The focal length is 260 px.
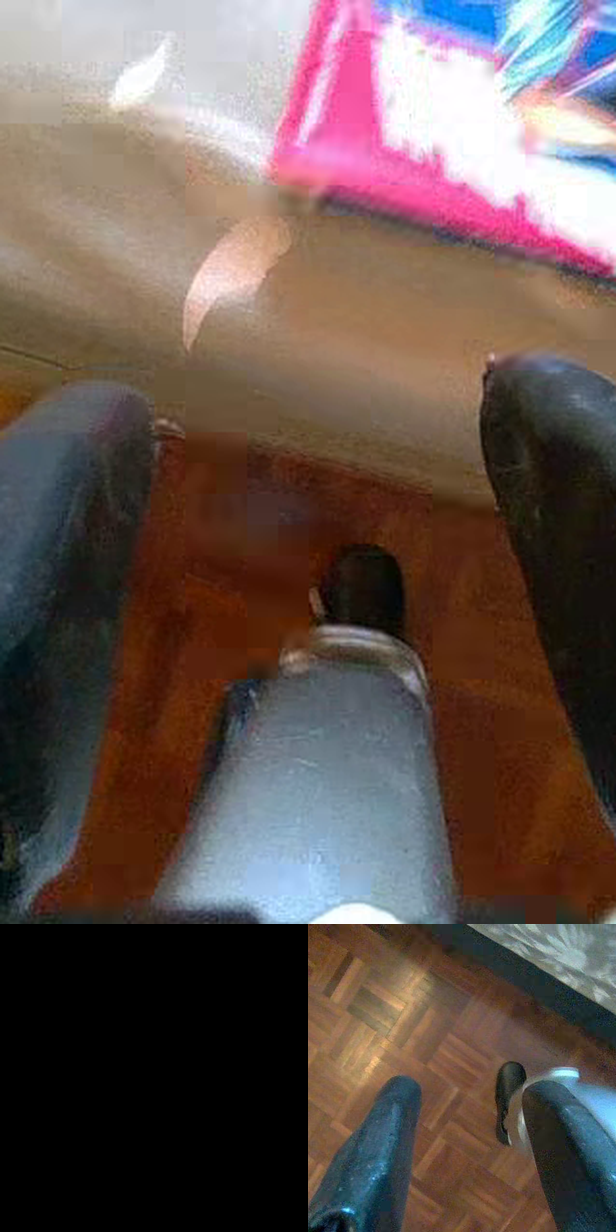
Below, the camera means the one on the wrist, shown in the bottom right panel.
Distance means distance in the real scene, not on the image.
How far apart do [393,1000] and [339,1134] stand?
0.40m

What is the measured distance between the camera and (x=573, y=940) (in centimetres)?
34.6

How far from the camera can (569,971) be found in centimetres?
40.2

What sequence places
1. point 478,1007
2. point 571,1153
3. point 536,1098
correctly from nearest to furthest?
point 571,1153 < point 536,1098 < point 478,1007

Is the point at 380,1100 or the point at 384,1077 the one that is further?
the point at 384,1077

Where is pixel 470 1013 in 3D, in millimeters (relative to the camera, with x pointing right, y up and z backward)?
(20, 165, -661)

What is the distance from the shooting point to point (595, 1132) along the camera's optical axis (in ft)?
0.22

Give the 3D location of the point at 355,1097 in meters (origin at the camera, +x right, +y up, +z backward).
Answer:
(-0.295, -0.052, -0.696)

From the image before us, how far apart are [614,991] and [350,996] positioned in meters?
0.61

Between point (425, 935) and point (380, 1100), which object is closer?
point (380, 1100)

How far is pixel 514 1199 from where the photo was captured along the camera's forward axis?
0.69 meters

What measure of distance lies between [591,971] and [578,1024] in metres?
0.26

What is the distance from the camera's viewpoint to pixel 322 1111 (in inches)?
27.84

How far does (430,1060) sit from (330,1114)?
32.2 centimetres

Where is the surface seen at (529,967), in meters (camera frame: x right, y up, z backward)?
(0.117, 0.193, -0.450)

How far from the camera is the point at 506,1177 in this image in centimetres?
69.0

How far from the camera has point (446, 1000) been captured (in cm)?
66.4

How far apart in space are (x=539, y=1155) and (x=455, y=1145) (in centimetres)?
61.8

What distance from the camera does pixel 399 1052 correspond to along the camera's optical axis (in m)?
0.68

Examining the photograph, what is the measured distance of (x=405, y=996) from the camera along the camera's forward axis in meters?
0.67

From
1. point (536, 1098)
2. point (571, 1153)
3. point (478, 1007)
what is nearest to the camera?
point (571, 1153)

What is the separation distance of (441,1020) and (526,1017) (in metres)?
0.22

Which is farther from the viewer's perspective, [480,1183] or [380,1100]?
[480,1183]
